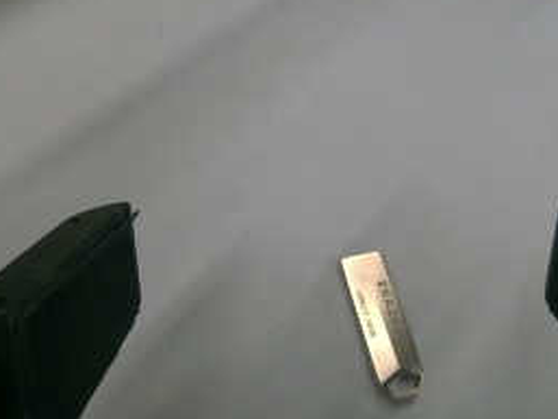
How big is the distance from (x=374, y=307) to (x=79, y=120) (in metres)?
0.108

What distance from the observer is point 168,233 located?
13.5cm

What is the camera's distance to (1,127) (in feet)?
0.489

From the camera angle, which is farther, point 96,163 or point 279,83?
point 279,83

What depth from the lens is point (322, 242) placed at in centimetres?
13.7

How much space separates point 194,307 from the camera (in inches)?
4.95

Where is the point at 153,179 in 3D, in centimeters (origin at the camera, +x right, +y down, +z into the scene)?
(-3.8, -0.9, 14.4)

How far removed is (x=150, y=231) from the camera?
0.444ft

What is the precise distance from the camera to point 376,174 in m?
0.150

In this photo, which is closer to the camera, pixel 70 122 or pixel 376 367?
pixel 376 367

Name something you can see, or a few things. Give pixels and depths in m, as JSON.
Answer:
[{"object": "metal stick", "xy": [385, 324], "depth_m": 0.124}]

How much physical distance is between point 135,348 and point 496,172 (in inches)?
4.82

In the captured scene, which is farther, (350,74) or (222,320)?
(350,74)

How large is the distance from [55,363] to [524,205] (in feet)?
0.454

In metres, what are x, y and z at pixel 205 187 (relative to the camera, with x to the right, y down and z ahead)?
(-0.022, -0.007, 0.143)

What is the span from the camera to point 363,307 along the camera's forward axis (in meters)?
0.127

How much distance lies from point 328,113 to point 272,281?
0.063 meters

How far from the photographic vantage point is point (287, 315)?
12.6 centimetres
